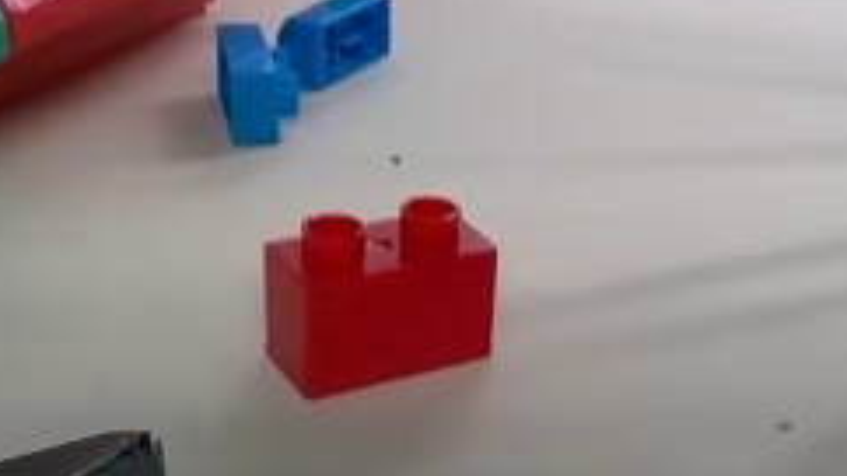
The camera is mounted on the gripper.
Operator: The blue block at 260,92 would fall on which page of a book spread, left or right, if the image is printed as-is?
Robot: Left
Operator: If a gradient fades the image to black at its top edge, which of the blue block at 260,92 or the red block at 369,302 would be dimmed more?
Robot: The blue block
